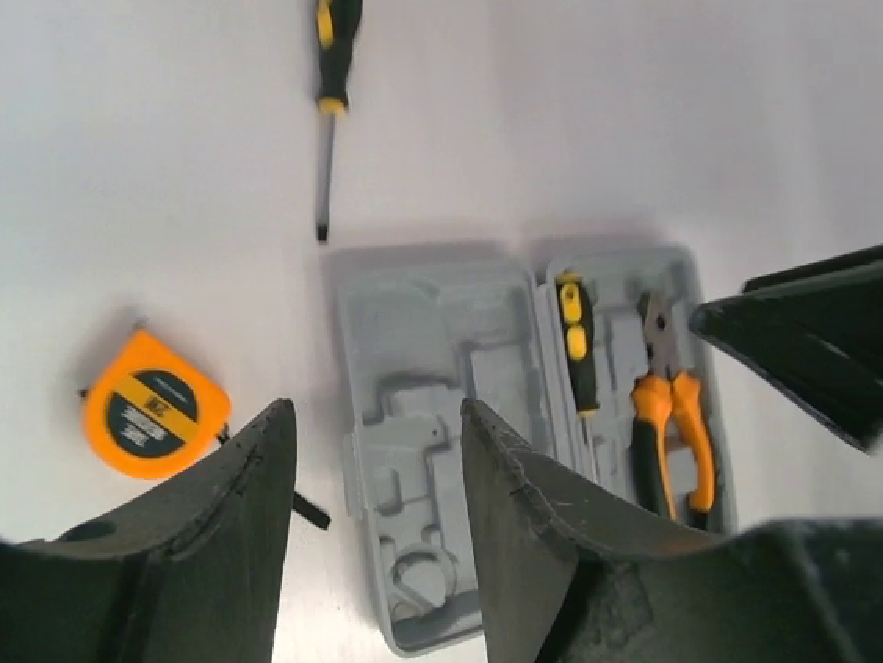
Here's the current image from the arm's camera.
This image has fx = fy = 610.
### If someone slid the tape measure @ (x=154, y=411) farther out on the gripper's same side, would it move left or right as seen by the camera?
left

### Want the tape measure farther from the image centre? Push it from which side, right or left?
right

